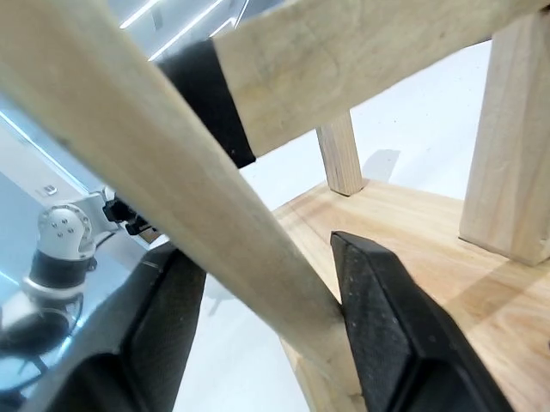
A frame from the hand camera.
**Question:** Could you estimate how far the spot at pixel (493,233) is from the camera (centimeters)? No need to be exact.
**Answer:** I'd estimate 15 cm.

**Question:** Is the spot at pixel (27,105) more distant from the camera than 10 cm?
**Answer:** Nope

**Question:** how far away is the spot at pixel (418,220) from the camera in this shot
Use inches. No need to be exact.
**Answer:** 8 in or so.

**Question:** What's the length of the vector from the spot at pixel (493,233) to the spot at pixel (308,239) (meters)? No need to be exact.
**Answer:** About 0.15 m, straight-line.

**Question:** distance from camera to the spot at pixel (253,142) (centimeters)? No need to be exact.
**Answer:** Depth: 8 cm.

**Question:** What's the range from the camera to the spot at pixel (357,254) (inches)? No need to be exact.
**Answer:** 3 in from the camera.

